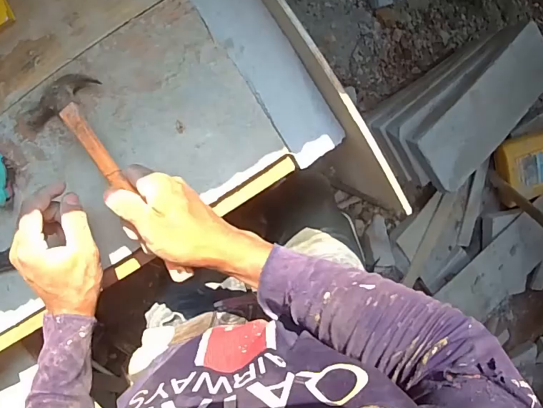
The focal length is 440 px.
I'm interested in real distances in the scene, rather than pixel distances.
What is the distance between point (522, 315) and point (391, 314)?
71.48 inches

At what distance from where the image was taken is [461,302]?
1.414 metres

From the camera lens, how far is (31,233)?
1.182 ft

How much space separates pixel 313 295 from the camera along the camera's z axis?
0.382 meters

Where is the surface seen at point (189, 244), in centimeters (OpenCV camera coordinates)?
(-7.3, 3.7, 39.0)

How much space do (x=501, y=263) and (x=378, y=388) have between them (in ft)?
4.761

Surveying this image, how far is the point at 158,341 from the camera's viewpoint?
1.837ft

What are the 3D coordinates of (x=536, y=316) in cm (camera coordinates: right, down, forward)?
(129.5, 53.0, 177.2)

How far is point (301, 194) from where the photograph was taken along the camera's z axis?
2.785ft

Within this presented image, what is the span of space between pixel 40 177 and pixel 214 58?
25.0 centimetres

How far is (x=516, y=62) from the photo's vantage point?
109.6 cm

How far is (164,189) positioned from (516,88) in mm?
1140

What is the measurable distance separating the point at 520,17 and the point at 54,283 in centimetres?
181.1

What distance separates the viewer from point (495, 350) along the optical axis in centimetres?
32.2

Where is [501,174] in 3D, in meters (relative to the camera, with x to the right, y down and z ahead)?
(0.844, -0.091, 1.430)

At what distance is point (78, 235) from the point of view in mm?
390

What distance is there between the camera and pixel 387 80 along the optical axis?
1403 mm
